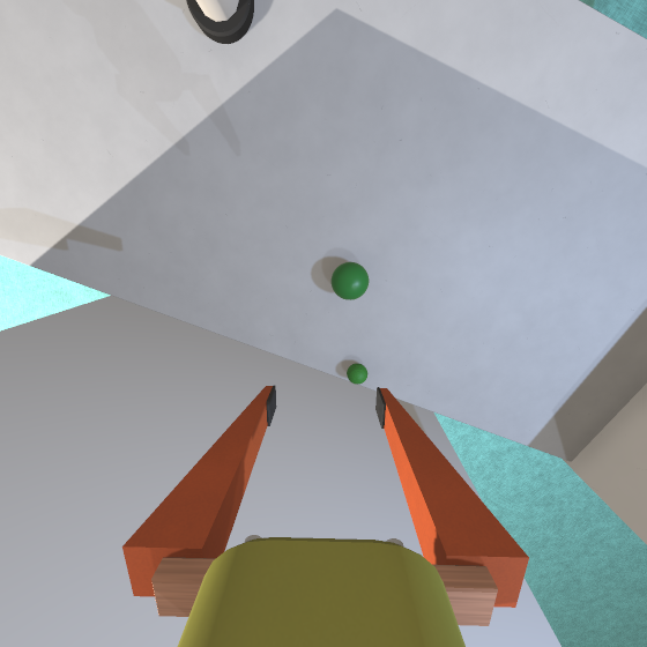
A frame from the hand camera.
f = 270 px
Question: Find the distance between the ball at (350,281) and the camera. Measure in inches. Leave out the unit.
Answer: 17.5

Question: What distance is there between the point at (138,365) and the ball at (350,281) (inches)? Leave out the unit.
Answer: 29.0

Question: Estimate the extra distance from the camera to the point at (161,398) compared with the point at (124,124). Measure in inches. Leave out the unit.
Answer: 12.0

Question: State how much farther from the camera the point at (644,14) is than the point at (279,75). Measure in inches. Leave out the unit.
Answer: 17.2

